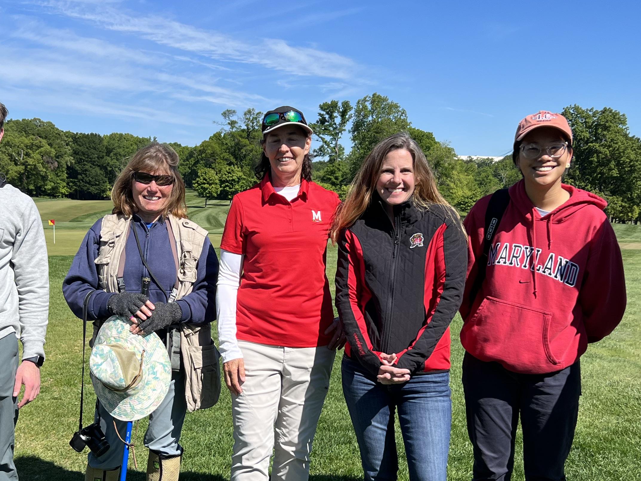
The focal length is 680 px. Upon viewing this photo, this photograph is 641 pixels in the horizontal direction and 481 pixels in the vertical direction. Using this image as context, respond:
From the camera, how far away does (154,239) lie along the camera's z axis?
3.89 m

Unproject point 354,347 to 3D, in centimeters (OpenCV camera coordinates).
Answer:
(17, 54, 342)

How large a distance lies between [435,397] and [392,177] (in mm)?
1104

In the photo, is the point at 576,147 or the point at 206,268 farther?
the point at 576,147

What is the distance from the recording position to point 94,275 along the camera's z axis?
3.80 metres

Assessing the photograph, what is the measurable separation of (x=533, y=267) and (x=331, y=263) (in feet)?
3.46

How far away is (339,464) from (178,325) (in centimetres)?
257

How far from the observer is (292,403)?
372 centimetres

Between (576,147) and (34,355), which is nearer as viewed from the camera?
(34,355)

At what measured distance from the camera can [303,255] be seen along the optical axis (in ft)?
11.9

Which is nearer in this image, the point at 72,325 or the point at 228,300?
the point at 228,300

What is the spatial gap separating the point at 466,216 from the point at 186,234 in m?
1.65

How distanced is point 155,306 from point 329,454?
2954 mm

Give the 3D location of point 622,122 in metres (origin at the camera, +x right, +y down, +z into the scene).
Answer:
(28.34, -10.87, 69.41)

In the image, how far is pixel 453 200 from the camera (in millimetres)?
67306

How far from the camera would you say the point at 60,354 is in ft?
30.5

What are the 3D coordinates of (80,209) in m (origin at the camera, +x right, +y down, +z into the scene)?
(-15.47, -1.97, 42.86)

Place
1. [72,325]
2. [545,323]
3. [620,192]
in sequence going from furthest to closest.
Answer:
[620,192] > [72,325] > [545,323]

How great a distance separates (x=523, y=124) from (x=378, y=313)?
1.19m

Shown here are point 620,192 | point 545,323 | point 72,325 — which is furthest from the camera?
point 620,192

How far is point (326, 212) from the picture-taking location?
148 inches

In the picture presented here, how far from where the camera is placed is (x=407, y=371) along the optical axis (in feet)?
10.9

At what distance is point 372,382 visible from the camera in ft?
11.3
